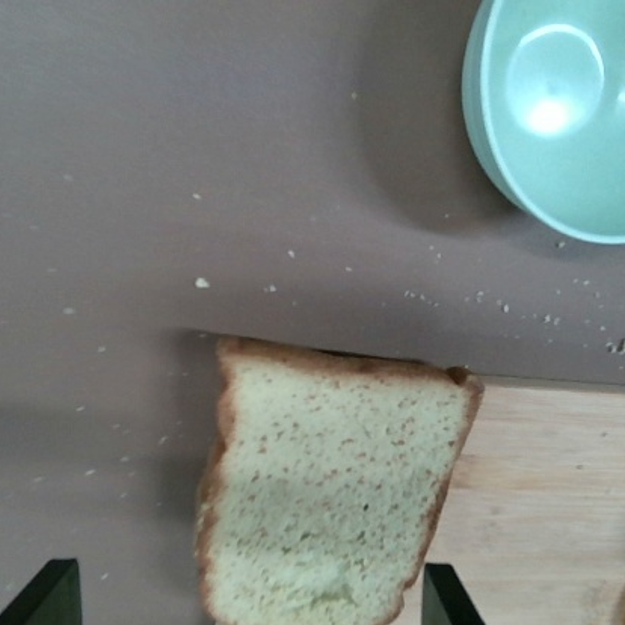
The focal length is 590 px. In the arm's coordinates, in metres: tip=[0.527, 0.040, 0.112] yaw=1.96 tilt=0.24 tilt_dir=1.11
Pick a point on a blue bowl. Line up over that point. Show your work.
Blue bowl: pixel (618, 113)
Spot straight below the gripper: (234, 451)
Gap right in the image: about 0.165 m
Gap up in the image: about 0.133 m
Image right, in the arm's axes = (cos(yaw), sin(yaw)) = (cos(1.96), sin(1.96)) = (-0.379, 0.925)
Image up, in the arm's axes = (-sin(yaw), cos(yaw)) = (-0.925, -0.379)
Move = gap right * image right + gap up * image up = 0.165 * (-0.379, 0.925) + 0.133 * (-0.925, -0.379) = (-0.186, 0.102) m
New position = tip + move = (0.527, 0.040) + (-0.186, 0.102) = (0.341, 0.142) m
Length of the move = sqrt((-0.186)^2 + 0.102^2) = 0.212 m
Lined up before moving (within 0.02 m)? 0.212 >= 0.02, so no
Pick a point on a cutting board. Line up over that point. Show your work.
Cutting board: pixel (548, 535)
Spot straight below the gripper: (234, 451)
Gap right in the image: about 0.165 m
Gap up in the image: about -0.072 m
Image right, in the arm's axes = (cos(yaw), sin(yaw)) = (cos(1.96), sin(1.96)) = (-0.379, 0.925)
Image up, in the arm's axes = (-sin(yaw), cos(yaw)) = (-0.925, -0.379)
Move = gap right * image right + gap up * image up = 0.165 * (-0.379, 0.925) + (-0.072) * (-0.925, -0.379) = (0.004, 0.180) m
New position = tip + move = (0.527, 0.040) + (0.004, 0.180) = (0.531, 0.220) m
Length of the move = sqrt(0.004^2 + 0.180^2) = 0.180 m
Lined up before moving (within 0.02 m)? 0.180 >= 0.02, so no
